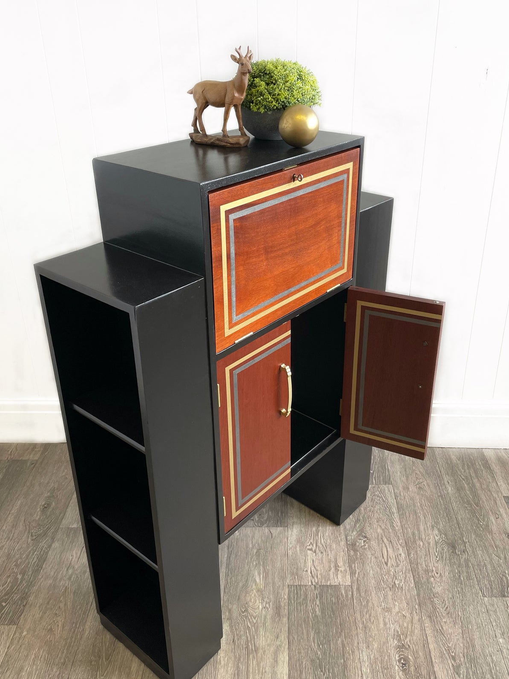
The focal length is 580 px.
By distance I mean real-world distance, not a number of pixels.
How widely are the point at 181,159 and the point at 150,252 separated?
22cm

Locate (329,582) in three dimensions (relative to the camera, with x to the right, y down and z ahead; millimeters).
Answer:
(247, 791, 1931)

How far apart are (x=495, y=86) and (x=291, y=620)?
1857mm

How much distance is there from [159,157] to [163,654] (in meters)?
1.31

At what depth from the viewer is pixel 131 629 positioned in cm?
171

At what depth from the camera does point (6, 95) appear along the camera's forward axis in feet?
6.53

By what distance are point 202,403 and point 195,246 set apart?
1.19 ft

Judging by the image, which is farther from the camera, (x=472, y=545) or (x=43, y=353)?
(x=43, y=353)

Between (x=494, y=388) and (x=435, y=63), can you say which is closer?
(x=435, y=63)

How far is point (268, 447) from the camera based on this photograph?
1636 mm

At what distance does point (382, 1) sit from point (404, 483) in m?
1.76

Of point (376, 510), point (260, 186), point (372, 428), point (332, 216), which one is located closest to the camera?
point (260, 186)

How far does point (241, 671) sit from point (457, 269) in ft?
5.13

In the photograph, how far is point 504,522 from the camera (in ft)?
7.09

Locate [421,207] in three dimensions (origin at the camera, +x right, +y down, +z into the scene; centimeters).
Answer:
(62, -49, 214)

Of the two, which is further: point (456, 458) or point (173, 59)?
point (456, 458)

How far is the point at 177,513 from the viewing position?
138cm

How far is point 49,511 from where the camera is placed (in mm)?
2254

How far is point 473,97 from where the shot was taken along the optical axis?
194 cm

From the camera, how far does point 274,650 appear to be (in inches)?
68.0

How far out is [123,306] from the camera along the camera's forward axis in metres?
1.12

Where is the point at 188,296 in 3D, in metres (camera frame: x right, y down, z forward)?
(-0.14, -0.09, 1.19)

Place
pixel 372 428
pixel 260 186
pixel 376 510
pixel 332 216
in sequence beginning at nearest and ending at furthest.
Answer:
pixel 260 186 → pixel 332 216 → pixel 372 428 → pixel 376 510
